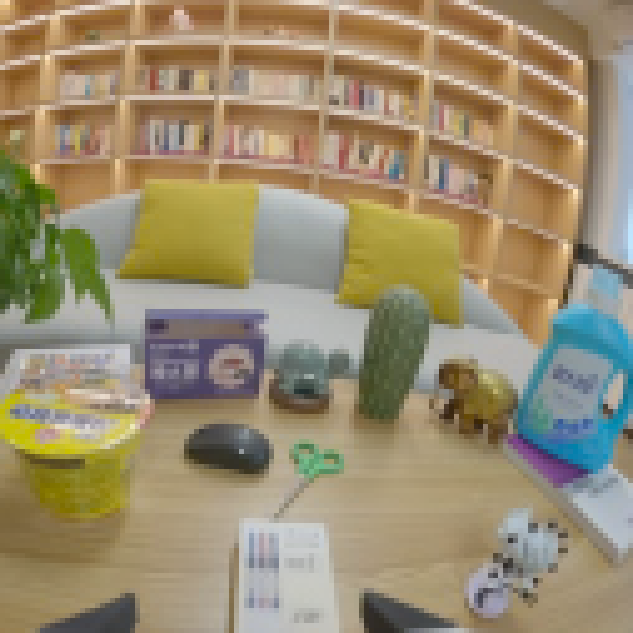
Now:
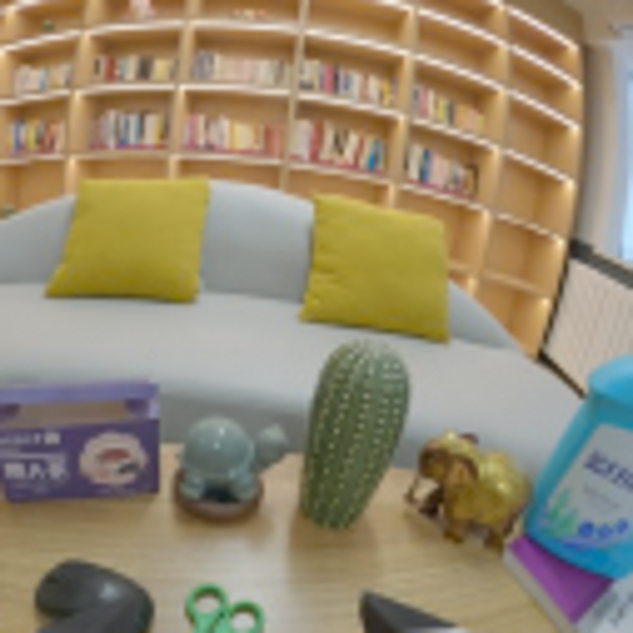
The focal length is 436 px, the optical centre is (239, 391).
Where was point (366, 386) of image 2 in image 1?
[402, 317]
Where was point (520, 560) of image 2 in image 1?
[514, 448]
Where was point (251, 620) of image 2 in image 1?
[335, 463]
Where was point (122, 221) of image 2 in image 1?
[185, 217]
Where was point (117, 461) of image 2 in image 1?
[234, 367]
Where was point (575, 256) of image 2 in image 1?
[581, 260]
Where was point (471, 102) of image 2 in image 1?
[484, 116]
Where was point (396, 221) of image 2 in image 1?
[416, 223]
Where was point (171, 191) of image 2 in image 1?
[226, 192]
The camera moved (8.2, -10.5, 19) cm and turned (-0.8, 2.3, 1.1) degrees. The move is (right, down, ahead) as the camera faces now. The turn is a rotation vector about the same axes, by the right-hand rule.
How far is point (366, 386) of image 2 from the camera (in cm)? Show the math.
Same point in image 1: (402, 317)
Lens distortion: too large to triangulate
Depth by eye ≈ 32.4 cm
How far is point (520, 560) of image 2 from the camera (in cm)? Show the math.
Same point in image 1: (514, 448)
Lens distortion: too large to triangulate
Depth by eye ≈ 34.3 cm
